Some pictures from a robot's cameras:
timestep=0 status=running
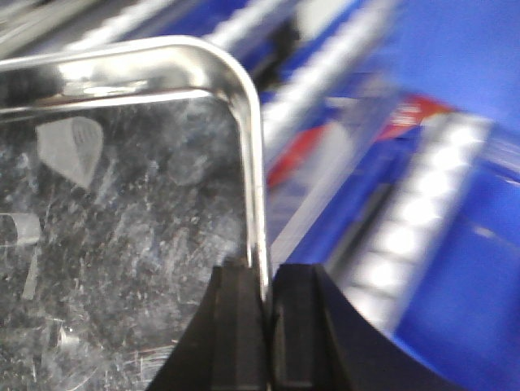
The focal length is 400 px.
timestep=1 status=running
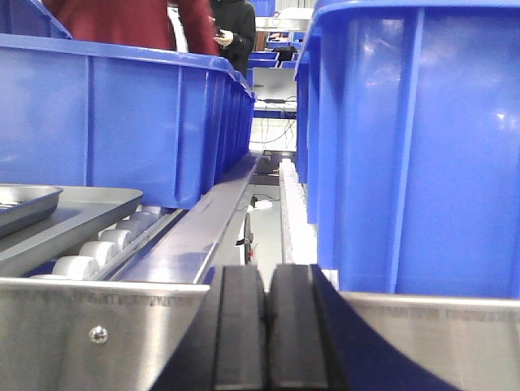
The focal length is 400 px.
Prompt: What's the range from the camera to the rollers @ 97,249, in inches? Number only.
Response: 12.5

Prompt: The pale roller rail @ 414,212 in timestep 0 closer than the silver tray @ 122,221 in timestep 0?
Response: no

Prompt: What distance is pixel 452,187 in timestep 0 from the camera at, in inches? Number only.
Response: 15.8

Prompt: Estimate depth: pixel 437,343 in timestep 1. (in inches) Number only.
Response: 6.6

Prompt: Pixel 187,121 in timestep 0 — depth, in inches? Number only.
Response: 6.3

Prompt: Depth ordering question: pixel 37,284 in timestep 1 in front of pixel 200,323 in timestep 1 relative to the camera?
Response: no

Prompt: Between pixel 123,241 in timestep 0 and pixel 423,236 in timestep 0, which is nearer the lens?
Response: pixel 123,241 in timestep 0

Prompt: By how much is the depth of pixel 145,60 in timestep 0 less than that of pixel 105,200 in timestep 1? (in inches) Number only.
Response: 10.9

